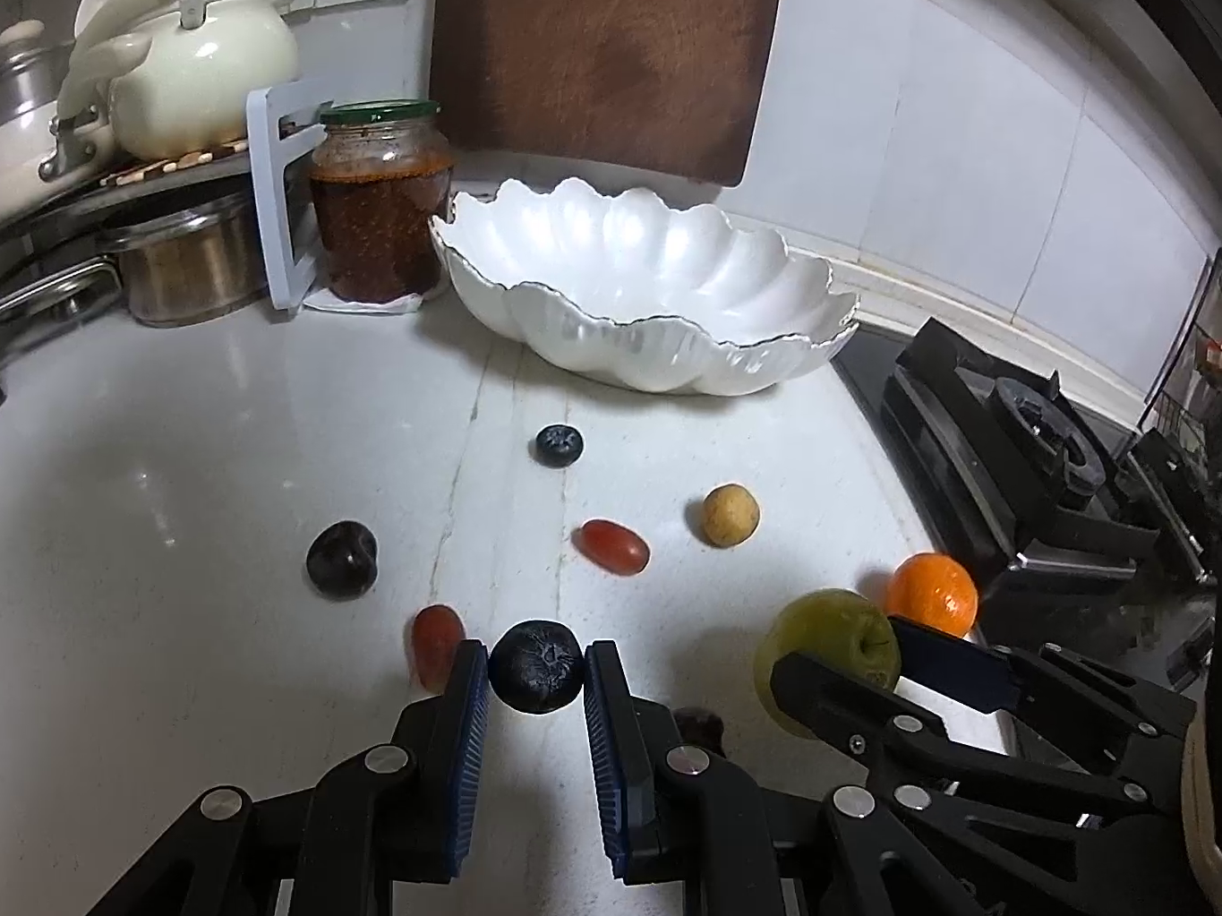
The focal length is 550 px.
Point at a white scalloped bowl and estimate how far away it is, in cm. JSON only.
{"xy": [638, 294], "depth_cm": 39.1}
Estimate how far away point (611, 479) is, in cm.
25.6
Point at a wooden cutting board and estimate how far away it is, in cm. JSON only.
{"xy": [619, 51], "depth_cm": 31.0}
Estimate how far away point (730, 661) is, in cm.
19.3
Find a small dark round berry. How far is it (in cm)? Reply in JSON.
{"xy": [559, 443], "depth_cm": 25.1}
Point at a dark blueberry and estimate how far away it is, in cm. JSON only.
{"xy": [534, 665], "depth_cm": 11.7}
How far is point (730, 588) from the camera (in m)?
0.217
